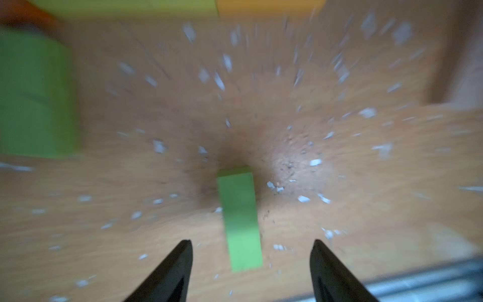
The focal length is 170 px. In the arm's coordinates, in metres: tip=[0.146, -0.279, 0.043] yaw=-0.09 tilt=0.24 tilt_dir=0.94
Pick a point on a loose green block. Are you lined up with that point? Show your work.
Loose green block: pixel (240, 219)
Spot straight below the gripper: (243, 220)
Offset right in the image ≈ -0.002 m
Offset up in the image ≈ 0.001 m
Image right, in the arm's axes = (cos(yaw), sin(yaw)) = (cos(-0.09), sin(-0.09)) = (0.996, -0.090)
Image up, in the arm's axes = (-sin(yaw), cos(yaw)) = (0.090, 0.996)
Move = offset right × image right + offset up × image up = -0.002 × (0.996, -0.090) + 0.001 × (0.090, 0.996) = (-0.002, 0.001) m
New position = tip + move = (0.146, -0.279) + (-0.002, 0.001) = (0.144, -0.278) m
Length of the move = √((-0.002)² + 0.001²) = 0.002 m
Lined up (within 0.02 m)? 0.002 < 0.02, so yes
